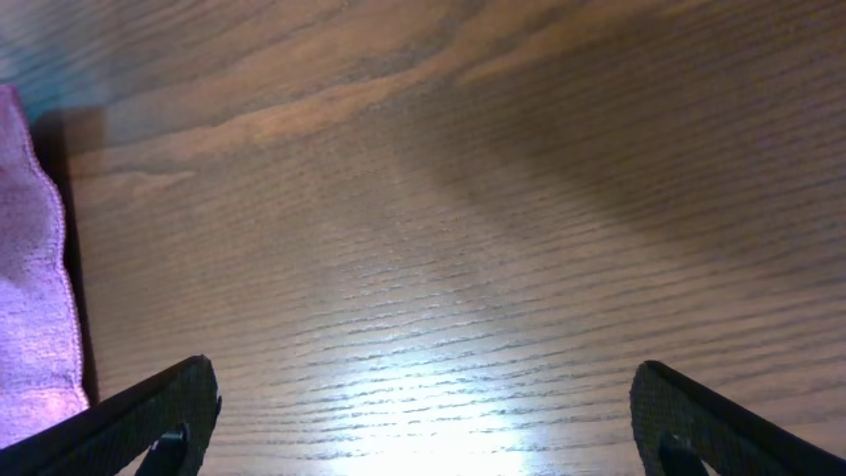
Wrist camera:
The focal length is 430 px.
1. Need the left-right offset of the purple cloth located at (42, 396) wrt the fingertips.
21.2 cm to the left
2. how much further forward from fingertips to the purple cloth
10.6 cm
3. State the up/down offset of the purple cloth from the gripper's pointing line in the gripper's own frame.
11.0 cm down
